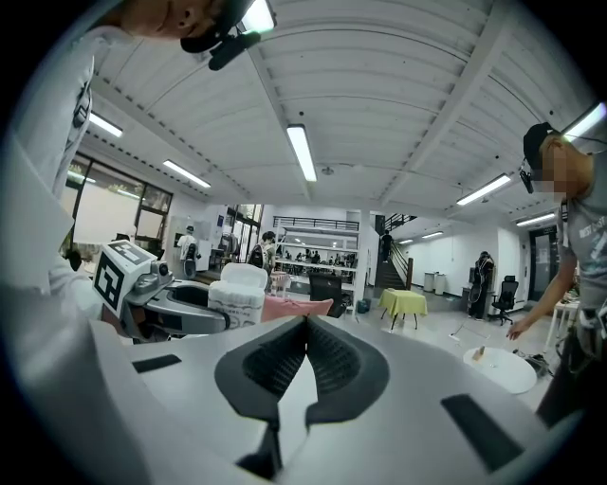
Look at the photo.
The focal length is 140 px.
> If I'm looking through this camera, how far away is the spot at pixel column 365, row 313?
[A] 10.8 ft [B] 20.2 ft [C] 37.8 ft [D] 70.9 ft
[A] 10.8 ft
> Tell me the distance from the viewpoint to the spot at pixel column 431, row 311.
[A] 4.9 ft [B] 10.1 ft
[B] 10.1 ft
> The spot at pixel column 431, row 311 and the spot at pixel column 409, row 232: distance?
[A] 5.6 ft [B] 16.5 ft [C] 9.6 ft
[C] 9.6 ft
